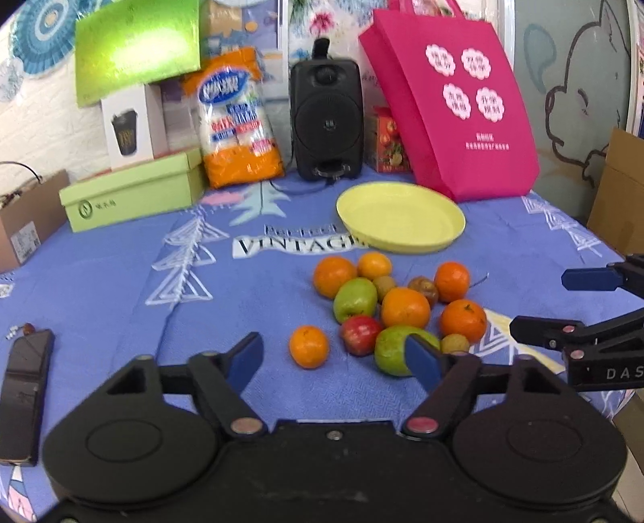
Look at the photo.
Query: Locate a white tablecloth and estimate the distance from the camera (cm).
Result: White tablecloth not visible
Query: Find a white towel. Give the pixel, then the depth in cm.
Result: No white towel in this image
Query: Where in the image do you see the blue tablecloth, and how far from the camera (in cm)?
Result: (x=121, y=282), 30.6 cm
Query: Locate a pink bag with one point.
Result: (x=455, y=100)
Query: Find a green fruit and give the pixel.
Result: (x=392, y=352)
